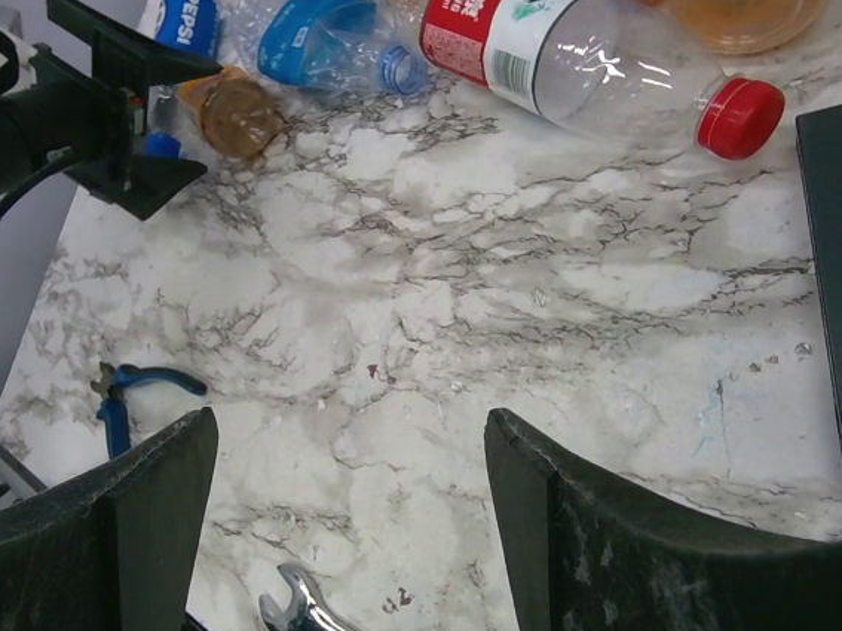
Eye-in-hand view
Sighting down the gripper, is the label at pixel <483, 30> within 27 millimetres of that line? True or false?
False
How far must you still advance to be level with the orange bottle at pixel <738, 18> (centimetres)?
The orange bottle at pixel <738, 18> is 20.4 centimetres ahead.
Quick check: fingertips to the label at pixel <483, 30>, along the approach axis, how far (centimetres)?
About 24.8 centimetres, forward only.
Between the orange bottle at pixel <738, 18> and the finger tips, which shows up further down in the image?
The finger tips are further down in the image.
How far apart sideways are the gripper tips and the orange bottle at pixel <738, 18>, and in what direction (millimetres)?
176 millimetres right, roughly.
